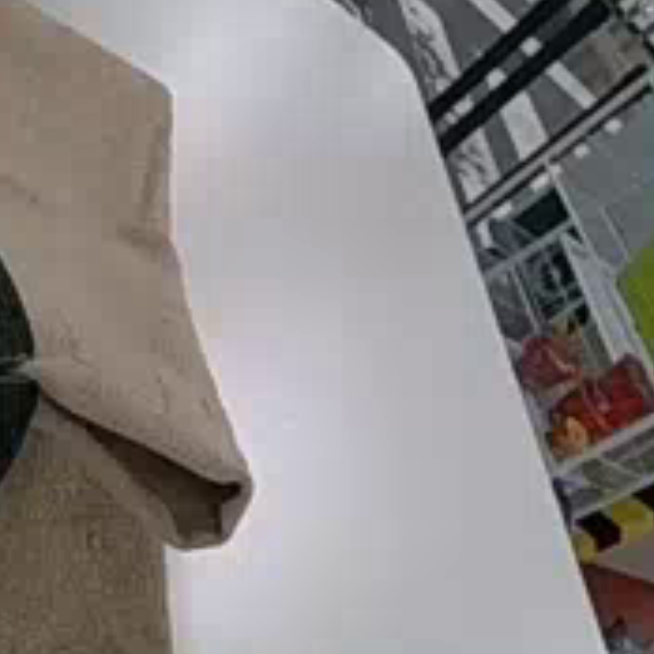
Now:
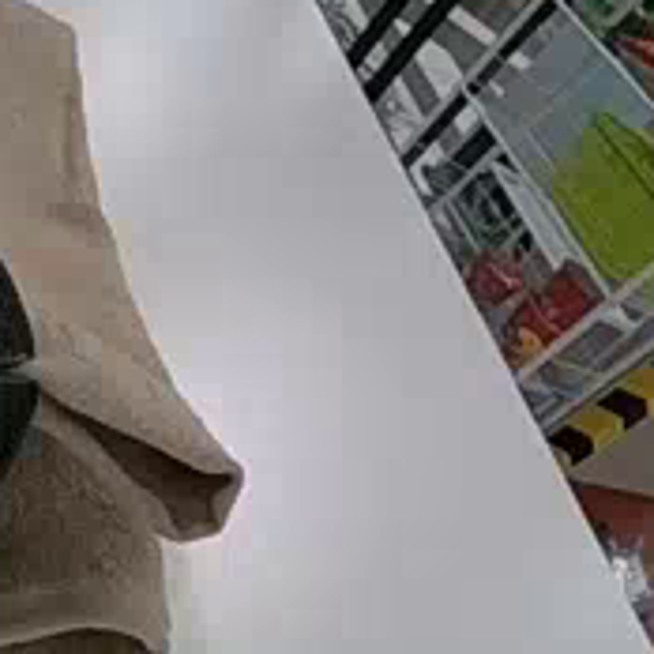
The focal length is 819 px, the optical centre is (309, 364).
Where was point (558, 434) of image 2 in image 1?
[587, 516]
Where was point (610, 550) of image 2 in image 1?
[620, 650]
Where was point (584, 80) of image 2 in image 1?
out of view
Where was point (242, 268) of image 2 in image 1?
[320, 448]
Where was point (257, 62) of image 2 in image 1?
[357, 175]
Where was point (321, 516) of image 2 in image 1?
out of view
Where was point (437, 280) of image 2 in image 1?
[513, 441]
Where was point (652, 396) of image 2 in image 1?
out of view
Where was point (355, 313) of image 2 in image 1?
[428, 496]
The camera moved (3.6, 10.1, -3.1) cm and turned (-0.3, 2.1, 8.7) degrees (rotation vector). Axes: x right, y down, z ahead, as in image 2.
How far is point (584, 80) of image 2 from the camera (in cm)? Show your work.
Same point in image 1: out of view, so can't triangulate
Estimated depth ≈ 202.8 cm
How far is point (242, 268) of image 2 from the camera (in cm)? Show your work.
Same point in image 1: (320, 448)
Lens distortion: small
With the camera's turn undone = (320, 448) rotated by (0.3, -2.1, -8.7) degrees = (302, 443)
Disparity in y = 443 − 268 = 175 px
Pixels from centre = 443 − 364 = 79 px
Depth = (focal length × move down − pixels from centre × move ahead) ÷ disparity = (819 × 10.1 − 79 × (-3.1)) ÷ 175 = (8271.9 − (-244.9)) ÷ 175 = 8516.8 ÷ 175 = 48.7 cm
